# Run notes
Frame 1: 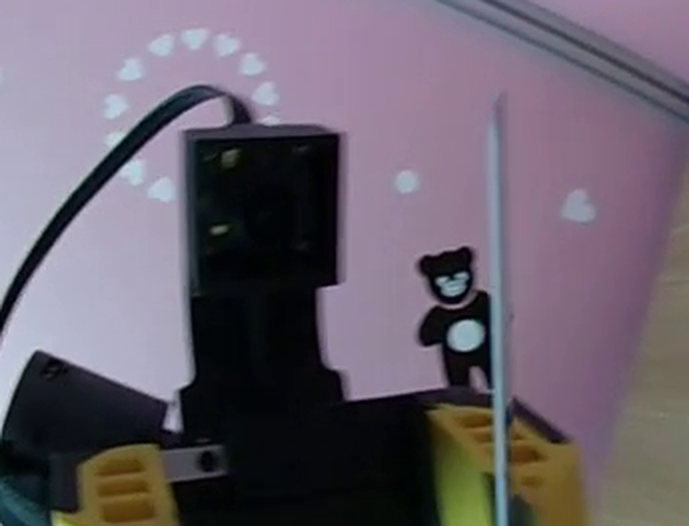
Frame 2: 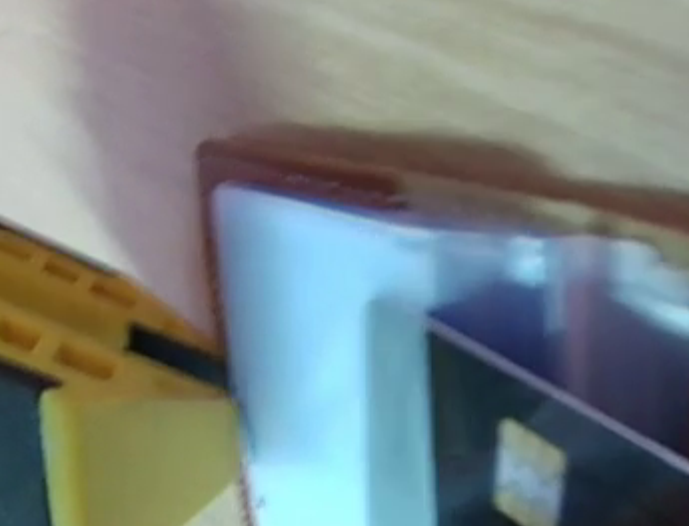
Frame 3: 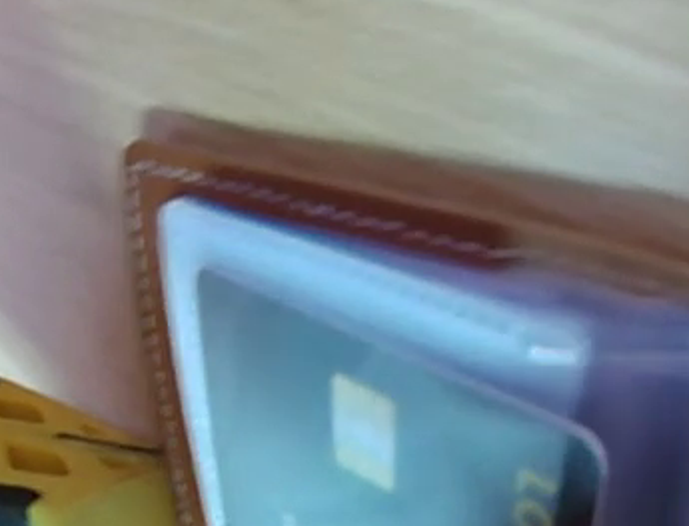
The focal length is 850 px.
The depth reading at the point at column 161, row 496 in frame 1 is 17cm.
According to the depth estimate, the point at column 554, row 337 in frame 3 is 7cm from the camera.
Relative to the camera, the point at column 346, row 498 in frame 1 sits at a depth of 22cm.
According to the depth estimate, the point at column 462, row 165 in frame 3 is 8cm from the camera.
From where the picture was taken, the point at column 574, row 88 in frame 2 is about 8cm away.
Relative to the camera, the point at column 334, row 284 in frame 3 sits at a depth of 9cm.
